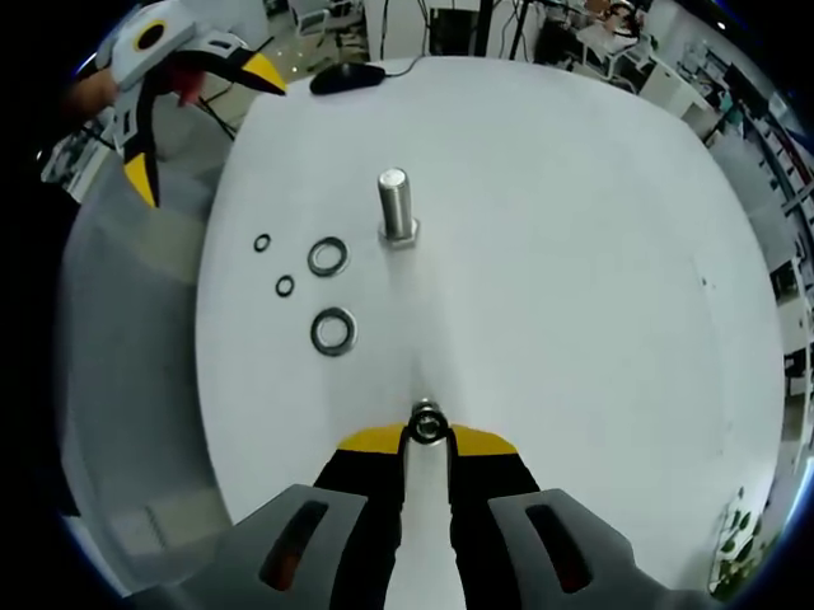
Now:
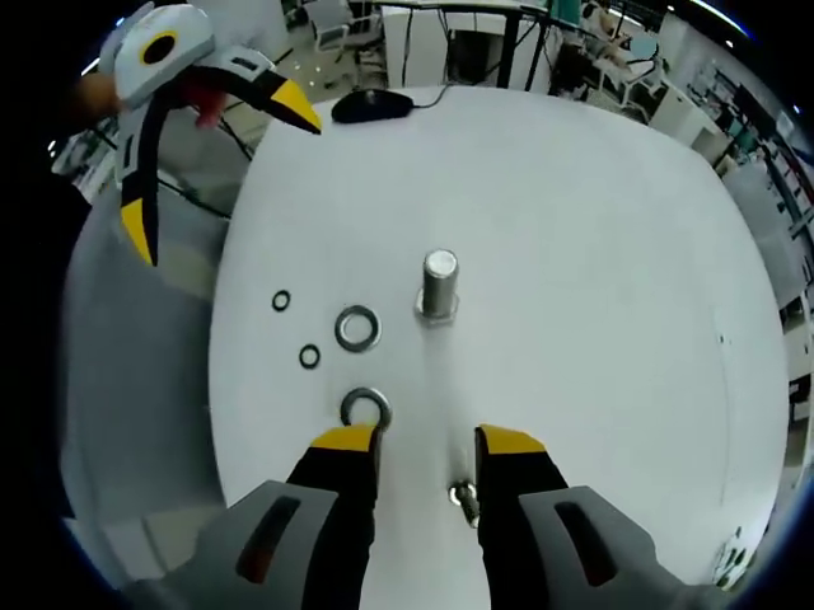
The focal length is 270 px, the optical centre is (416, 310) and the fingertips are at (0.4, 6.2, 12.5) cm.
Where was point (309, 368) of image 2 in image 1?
[284, 296]
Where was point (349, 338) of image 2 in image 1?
[320, 265]
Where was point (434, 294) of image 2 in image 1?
[392, 213]
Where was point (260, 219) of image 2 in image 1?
[243, 182]
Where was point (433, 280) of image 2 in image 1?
[386, 195]
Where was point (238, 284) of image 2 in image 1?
[223, 237]
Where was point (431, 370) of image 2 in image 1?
[395, 287]
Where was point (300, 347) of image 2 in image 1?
[277, 279]
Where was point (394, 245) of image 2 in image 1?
[362, 187]
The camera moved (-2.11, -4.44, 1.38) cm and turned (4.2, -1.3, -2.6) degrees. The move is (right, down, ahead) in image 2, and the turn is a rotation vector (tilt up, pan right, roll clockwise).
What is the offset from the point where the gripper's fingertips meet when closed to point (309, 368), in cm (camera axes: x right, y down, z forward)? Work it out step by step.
Match in image 1: (284, 296)
Lens distortion: too large to triangulate
Depth by eye ≈ 18.7 cm
Right of the camera ≈ -8.0 cm
Down from the camera ≈ 4.3 cm
Offset = (right, down, depth) - fingertips = (-8.0, 4.3, 18.7) - (0.4, 6.2, 12.5) = (-8.4, -1.9, 6.2) cm
Between the fingers? no
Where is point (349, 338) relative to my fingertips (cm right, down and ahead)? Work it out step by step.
Match in image 1: (320, 265)
Lens distortion: small
Corrected for the turn = (320, 265) rotated by (-4.2, 1.3, 2.6) degrees = (329, 281)
Shift in y = 281 - 338 = -57 px
Pixels from centre = 281 - 310 = -29 px
Depth = (focal length · move down - pixels from centre · move ahead) / shift = (270 · (-4.44) - (-29) · 1.38) / (-57) = (-1198.8 - (-40.02)) / (-57) = -1158.78 / (-57) = 20.3 cm
Right of the camera ≈ -5.3 cm
Down from the camera ≈ 2.2 cm
Offset = (right, down, depth) - fingertips = (-5.3, 2.2, 20.3) - (0.4, 6.2, 12.5) = (-5.7, -4.0, 7.8) cm
Between the fingers? no
